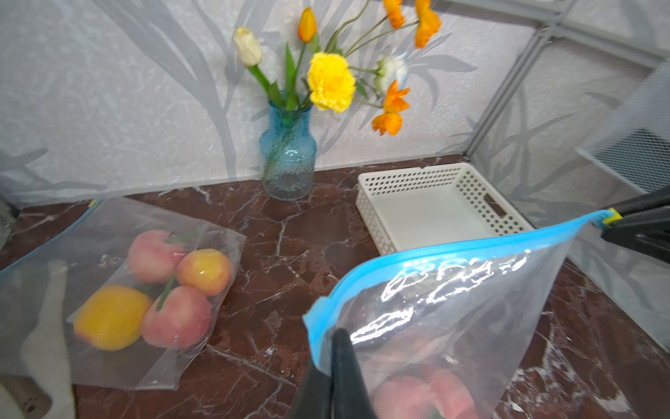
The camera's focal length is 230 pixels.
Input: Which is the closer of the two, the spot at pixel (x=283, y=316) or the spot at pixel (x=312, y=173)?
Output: the spot at pixel (x=283, y=316)
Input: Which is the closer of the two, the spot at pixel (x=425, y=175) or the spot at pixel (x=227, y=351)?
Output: the spot at pixel (x=227, y=351)
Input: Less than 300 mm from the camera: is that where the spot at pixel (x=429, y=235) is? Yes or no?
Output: no
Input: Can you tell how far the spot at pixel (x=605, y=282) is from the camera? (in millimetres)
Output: 591 mm
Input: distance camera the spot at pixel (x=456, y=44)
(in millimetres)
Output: 581 mm
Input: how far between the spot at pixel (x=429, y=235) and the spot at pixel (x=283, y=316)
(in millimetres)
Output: 365 mm
